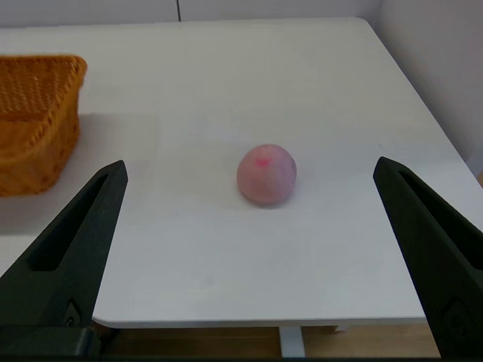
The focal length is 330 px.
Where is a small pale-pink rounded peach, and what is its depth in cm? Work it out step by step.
Position in the image: (267, 171)
Endpoints: (266, 144), (266, 204)
Size in the image = 204 - 144 = 60 px
Actual size ≈ 5.7 cm
Distance = focal length * actual size / size in the image = 330 * 5.7 / 60 = 31.4 cm
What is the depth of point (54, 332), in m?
0.060
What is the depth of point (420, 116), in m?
0.400
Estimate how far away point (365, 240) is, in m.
0.287
